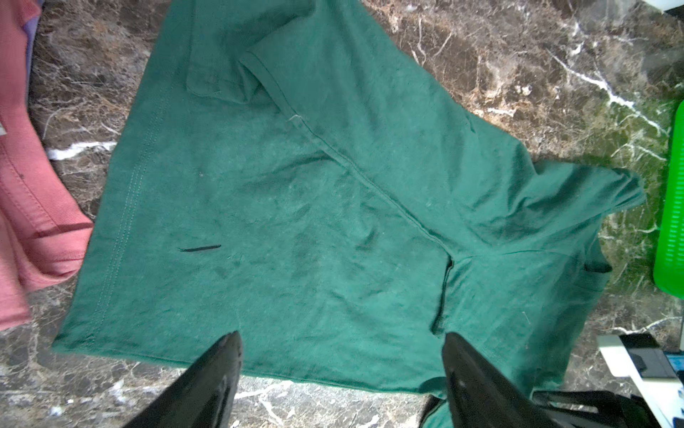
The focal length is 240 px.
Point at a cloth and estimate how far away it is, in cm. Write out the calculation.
Location: (390, 225)
Endpoints: (110, 163), (599, 225)
Size in pixels = sqrt((599 - 110)^2 + (225 - 163)^2) = 493 px
True size ≈ 57.6 cm
Distance = focal length * true size / size in pixels = 240 * 57.6 / 493 = 28.0 cm
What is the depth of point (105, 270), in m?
0.198
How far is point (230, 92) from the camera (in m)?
0.213
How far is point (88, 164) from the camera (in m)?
0.191
